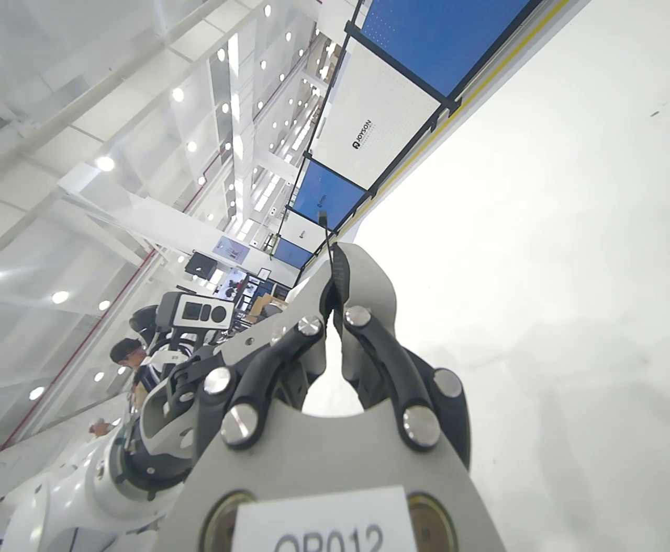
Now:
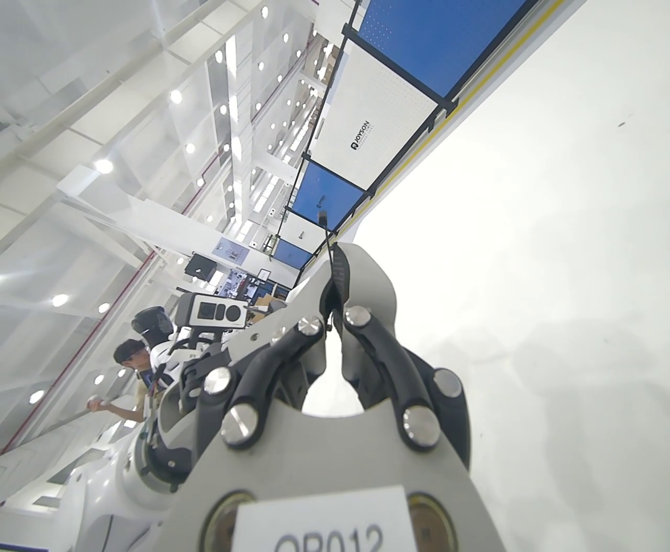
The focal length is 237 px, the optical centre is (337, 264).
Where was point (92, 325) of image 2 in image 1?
[93, 322]
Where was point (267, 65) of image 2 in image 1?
[270, 64]
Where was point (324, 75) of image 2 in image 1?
[326, 74]
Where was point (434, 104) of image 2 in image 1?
[437, 104]
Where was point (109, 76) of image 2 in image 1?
[111, 73]
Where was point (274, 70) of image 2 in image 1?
[276, 69]
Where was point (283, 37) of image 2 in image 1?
[286, 36]
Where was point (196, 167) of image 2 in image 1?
[198, 165]
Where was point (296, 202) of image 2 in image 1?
[296, 201]
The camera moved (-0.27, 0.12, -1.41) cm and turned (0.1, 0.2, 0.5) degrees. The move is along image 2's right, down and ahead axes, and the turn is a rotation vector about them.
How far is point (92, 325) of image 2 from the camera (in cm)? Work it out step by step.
Match in image 1: (93, 322)
Lens distortion: too large to triangulate
Depth ≈ 566.2 cm
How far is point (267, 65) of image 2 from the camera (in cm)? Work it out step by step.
Match in image 1: (270, 64)
Lens distortion: small
Corrected for the turn = (270, 64) rotated by (-0.1, -0.2, -0.5) degrees = (267, 65)
Shift in x = 267 - 267 = 0 px, too small to triangulate
Depth ≈ 699.1 cm
